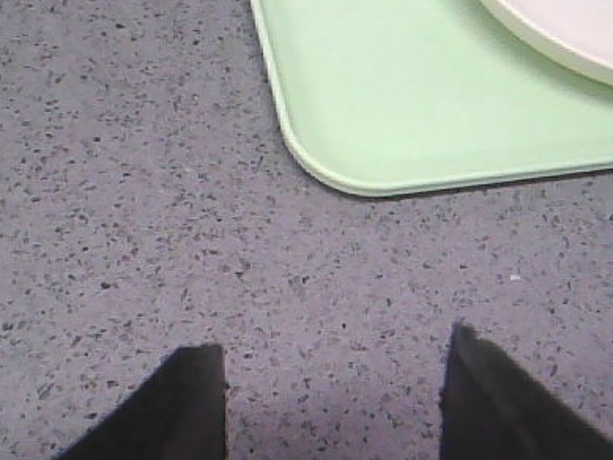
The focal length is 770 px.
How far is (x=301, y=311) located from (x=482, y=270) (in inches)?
2.75

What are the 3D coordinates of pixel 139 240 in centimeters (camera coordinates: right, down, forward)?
(-5.8, 0.4, 27.3)

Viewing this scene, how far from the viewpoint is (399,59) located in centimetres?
32.9

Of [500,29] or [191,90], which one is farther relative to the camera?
[500,29]

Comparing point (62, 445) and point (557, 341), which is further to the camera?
point (557, 341)

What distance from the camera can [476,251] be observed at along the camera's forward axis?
0.286 metres

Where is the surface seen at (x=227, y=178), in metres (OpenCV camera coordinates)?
(-0.029, -0.019, 0.289)

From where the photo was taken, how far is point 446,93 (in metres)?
0.322

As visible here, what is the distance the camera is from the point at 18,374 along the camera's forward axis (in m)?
0.245

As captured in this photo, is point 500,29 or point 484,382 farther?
point 500,29

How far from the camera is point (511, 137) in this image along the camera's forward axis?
31.2 centimetres

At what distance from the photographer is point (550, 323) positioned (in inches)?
10.80

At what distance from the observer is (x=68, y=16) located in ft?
1.055

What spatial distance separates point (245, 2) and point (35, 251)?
5.67 inches

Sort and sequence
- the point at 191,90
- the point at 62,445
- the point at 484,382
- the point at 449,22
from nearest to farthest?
the point at 484,382
the point at 62,445
the point at 191,90
the point at 449,22

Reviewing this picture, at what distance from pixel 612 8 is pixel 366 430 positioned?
23.2cm

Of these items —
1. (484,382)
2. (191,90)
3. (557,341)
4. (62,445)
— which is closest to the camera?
(484,382)

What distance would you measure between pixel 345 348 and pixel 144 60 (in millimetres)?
144

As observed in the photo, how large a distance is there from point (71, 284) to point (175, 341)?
0.132ft

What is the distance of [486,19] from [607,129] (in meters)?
0.075

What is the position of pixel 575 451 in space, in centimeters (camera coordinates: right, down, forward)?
(2.8, 2.3, 8.2)

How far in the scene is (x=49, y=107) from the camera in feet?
0.974

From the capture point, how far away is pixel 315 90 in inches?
12.41
